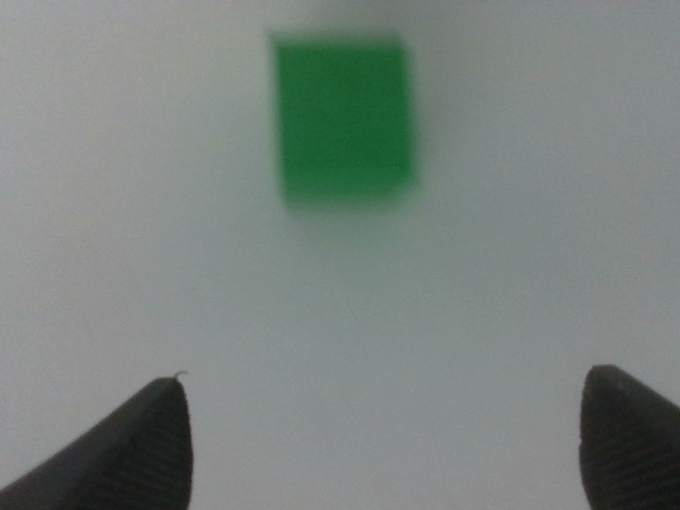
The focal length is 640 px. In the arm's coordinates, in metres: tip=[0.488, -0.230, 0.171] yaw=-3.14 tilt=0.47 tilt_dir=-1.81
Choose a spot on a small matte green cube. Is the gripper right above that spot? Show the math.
Small matte green cube: pixel (340, 77)
Where the gripper would land: (338, 353)
Offset right in the image ≈ 0.001 m
Offset up in the image ≈ 0.102 m
Image right, in the arm's axes = (cos(yaw), sin(yaw)) = (cos(-3.14), sin(-3.14)) = (-1.000, -0.002)
Image up, in the arm's axes = (-sin(yaw), cos(yaw)) = (0.002, -1.000)
Move = offset right · image right + offset up · image up = 0.001 · (-1.000, -0.002) + 0.102 · (0.002, -1.000) = (-0.001, -0.102) m
Target = tip + move = (0.488, -0.230) + (-0.001, -0.102) = (0.487, -0.332) m
Length of the move = √((-0.001)² + (-0.102)²) = 0.102 m
Lined up (within 0.02 m)? 0.102 ≥ 0.02, so no
